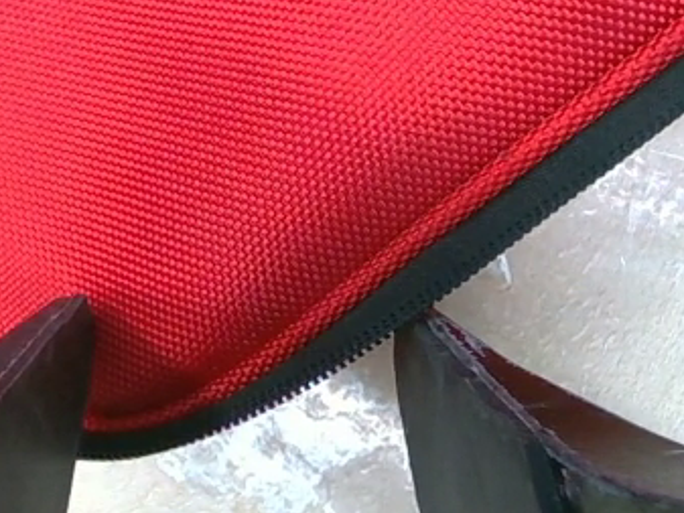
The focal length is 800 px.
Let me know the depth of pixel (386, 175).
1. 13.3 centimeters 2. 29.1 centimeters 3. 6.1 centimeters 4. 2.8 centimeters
1
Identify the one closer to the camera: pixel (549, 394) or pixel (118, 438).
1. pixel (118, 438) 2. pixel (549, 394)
2
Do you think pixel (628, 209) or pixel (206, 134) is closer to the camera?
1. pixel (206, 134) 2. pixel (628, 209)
1
